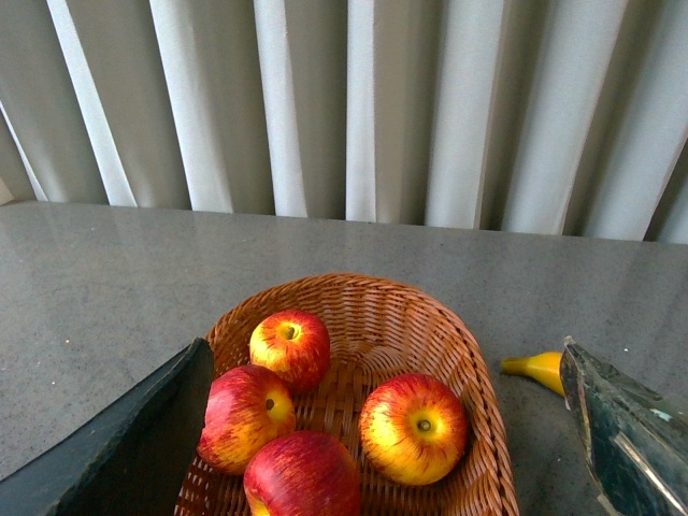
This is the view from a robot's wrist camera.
<question>How far is the fingertip position from the apple near (304, 473)? I need it in centimeters. Round it.</question>
<answer>16</answer>
<question>What's the approach-axis offset to the wicker basket near (390, 330) from the fingertips? I need it in centimeters. Round it.</question>
<answer>26</answer>
<question>Find the left/right offset of the wicker basket near (390, 330) relative to the tips of the gripper. I need it in centimeters. Round it. Count left as positive.</question>
<answer>-4</answer>
